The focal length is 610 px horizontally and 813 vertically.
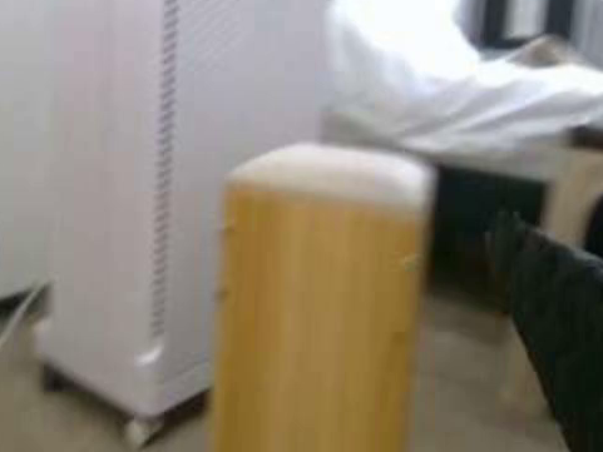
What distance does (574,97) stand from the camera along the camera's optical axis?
1811 millimetres

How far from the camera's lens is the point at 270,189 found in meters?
0.70

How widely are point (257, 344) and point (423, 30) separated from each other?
1.58m

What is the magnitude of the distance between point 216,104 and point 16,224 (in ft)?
2.09

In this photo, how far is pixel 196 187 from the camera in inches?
38.37

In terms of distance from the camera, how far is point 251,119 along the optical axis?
3.581ft

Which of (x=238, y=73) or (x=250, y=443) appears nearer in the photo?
(x=250, y=443)

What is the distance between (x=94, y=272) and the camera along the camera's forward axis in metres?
0.97

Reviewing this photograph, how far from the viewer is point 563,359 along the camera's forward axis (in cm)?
11.2

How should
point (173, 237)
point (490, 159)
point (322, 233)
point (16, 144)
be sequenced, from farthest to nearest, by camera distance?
1. point (490, 159)
2. point (16, 144)
3. point (173, 237)
4. point (322, 233)

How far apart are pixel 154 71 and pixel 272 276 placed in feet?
1.09

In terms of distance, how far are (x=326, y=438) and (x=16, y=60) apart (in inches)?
39.53

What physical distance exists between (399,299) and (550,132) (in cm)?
134.5

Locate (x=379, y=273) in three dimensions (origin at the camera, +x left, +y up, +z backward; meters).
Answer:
(-0.080, -0.038, -0.673)

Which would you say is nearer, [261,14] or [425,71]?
[261,14]

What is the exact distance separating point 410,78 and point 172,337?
1.30 meters

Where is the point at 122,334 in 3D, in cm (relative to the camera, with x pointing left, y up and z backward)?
(29.0, -13.2, -94.7)

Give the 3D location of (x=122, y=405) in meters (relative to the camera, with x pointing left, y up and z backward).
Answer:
(0.294, -0.221, -0.960)

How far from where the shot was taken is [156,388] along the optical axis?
3.099 feet

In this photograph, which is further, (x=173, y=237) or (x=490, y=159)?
(x=490, y=159)

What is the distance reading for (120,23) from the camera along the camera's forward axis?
2.972 feet

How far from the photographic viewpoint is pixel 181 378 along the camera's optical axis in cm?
99.9

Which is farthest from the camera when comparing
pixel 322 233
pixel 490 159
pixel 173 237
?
pixel 490 159
